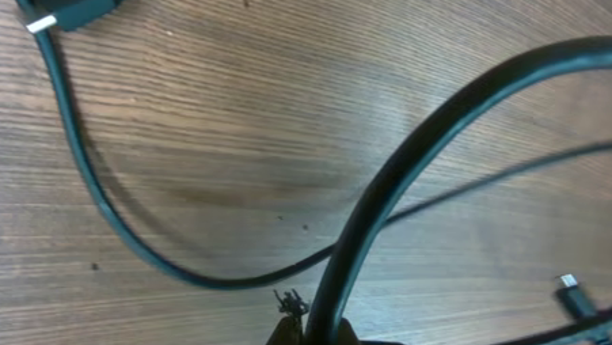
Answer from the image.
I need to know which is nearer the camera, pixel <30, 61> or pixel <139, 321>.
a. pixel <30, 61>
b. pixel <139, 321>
a.
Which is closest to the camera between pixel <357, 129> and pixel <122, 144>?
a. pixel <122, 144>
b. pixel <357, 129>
a.
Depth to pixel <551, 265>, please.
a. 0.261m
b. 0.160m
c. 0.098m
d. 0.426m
d.
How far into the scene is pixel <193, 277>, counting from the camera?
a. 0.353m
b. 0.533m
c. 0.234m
c.
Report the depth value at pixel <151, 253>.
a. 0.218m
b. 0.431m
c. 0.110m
a.
